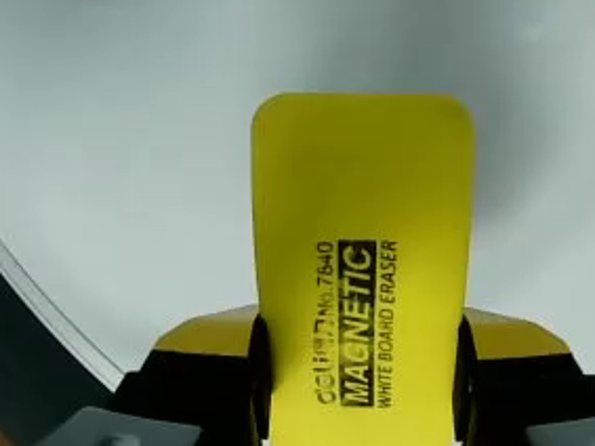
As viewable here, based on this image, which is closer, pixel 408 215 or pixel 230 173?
pixel 408 215

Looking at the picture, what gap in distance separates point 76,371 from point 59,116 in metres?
0.135

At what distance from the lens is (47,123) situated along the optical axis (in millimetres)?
193

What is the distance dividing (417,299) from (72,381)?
214 mm

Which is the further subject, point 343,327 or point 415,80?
point 415,80

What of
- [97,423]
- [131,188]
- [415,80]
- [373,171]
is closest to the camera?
[97,423]

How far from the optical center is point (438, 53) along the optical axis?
0.156m

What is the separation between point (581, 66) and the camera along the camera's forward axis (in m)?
0.146

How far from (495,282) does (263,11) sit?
146 mm

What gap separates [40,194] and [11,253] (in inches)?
1.78

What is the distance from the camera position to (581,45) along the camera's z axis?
14.4cm

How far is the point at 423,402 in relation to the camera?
9.6 centimetres

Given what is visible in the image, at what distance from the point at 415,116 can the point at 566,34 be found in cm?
11.8

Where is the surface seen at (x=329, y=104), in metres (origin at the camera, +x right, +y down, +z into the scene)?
(0.006, -0.023, 0.085)

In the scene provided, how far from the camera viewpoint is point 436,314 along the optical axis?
0.298ft

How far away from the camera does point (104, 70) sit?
0.600ft

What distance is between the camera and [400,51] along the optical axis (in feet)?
0.520

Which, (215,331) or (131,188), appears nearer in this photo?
(215,331)

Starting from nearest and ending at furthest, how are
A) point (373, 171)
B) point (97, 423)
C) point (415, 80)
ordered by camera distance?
1. point (97, 423)
2. point (373, 171)
3. point (415, 80)

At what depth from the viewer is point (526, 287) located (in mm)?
166

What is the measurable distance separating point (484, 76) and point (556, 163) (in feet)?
0.152

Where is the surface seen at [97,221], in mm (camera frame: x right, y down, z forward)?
(-94, 4, 196)

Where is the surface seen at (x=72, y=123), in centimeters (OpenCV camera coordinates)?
(-10.9, -4.1, 19.0)
